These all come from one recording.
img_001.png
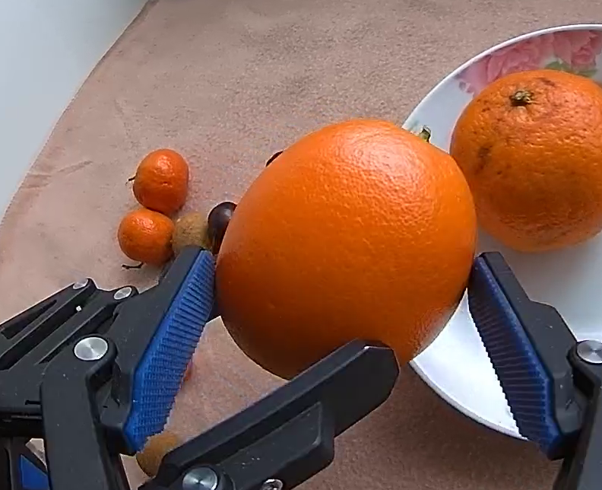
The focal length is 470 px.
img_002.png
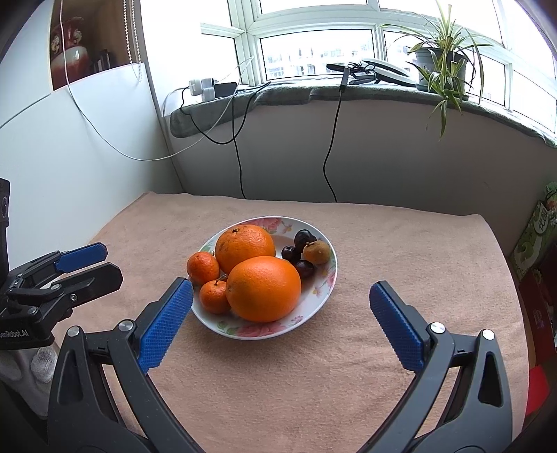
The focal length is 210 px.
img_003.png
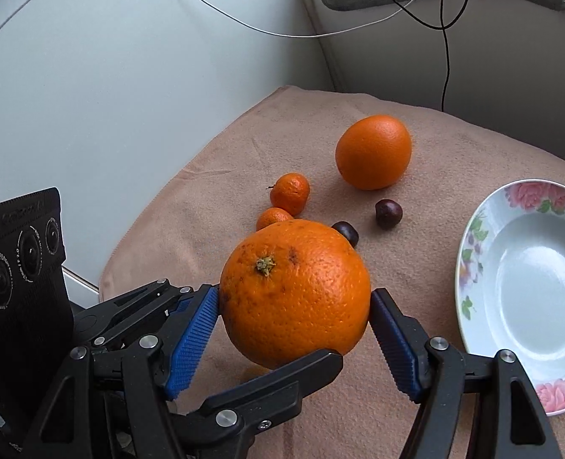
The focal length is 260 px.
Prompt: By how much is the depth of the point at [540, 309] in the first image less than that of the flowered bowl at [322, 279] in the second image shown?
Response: 13.2 cm

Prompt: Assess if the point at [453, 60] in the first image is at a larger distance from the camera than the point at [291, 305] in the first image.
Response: Yes

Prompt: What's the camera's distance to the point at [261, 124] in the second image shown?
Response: 45.4 cm

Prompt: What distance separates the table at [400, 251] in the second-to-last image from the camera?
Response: 25.7 cm

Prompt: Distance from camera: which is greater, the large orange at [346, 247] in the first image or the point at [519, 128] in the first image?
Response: The point at [519, 128] in the first image

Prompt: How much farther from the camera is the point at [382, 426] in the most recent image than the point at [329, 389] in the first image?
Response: 2.9 cm

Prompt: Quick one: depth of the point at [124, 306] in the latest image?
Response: 13.1 cm

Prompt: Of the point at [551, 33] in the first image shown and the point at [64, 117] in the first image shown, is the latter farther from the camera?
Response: Yes

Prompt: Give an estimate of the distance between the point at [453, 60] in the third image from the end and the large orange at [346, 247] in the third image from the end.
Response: 19.0 cm

